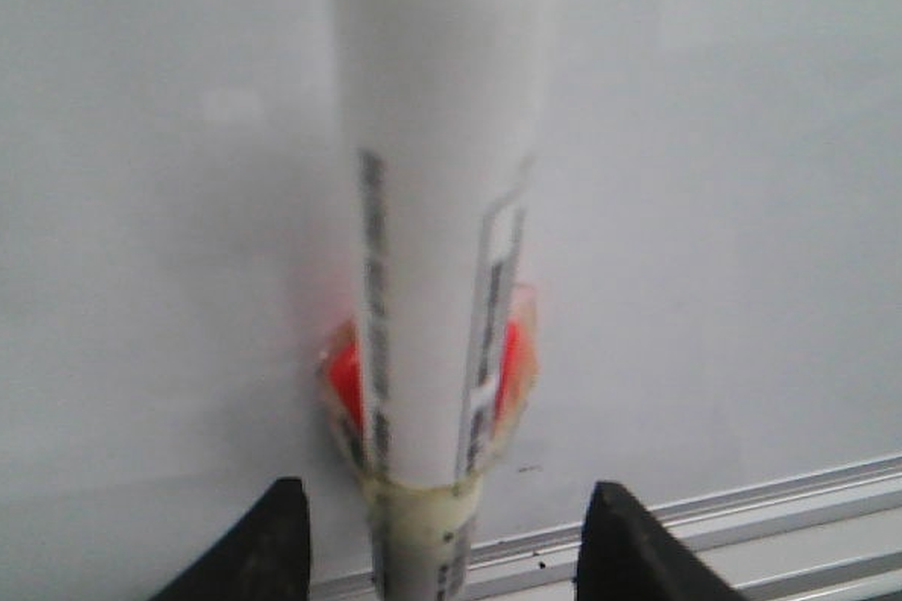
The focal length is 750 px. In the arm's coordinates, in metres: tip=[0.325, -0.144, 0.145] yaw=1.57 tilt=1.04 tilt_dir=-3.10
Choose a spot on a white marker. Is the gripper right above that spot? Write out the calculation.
White marker: at (441, 66)
Spot straight below the gripper: (444, 532)
Offset right in the picture ≈ 0.002 m
Offset up in the picture ≈ -0.005 m, ignoring height (the point only appears above the landing spot because of the viewpoint)
Picture right, in the arm's axes = (cos(yaw), sin(yaw)) = (cos(1.57), sin(1.57)) = (0.001, 1.000)
Picture up, in the arm's axes = (-sin(yaw), cos(yaw)) = (-1.000, 0.001)
Move = offset right × picture right + offset up × picture up = 0.002 × (0.001, 1.000) + (-0.005) × (-1.000, 0.001) = (0.005, 0.002) m
Target = tip + move = (0.325, -0.144) + (0.005, 0.002) = (0.330, -0.142) m
Length of the move = √(0.005² + 0.002²) = 0.005 m
Lined up (within 0.02 m)? 0.005 < 0.02, so yes
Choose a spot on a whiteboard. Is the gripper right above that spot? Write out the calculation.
Whiteboard: at (728, 245)
Spot straight below the gripper: (444, 532)
Offset right in the picture ≈ 0.041 m
Offset up in the picture ≈ 0.029 m
Picture right, in the arm's axes = (cos(yaw), sin(yaw)) = (cos(1.57), sin(1.57)) = (0.001, 1.000)
Picture up, in the arm's axes = (-sin(yaw), cos(yaw)) = (-1.000, 0.001)
Move = offset right × picture right + offset up × picture up = 0.041 × (0.001, 1.000) + 0.029 × (-1.000, 0.001) = (-0.029, 0.041) m
Target = tip + move = (0.325, -0.144) + (-0.029, 0.041) = (0.296, -0.103) m
Length of the move = √((-0.029)² + 0.041²) = 0.050 m
Lined up (within 0.02 m)? 0.050 ≥ 0.02, so no
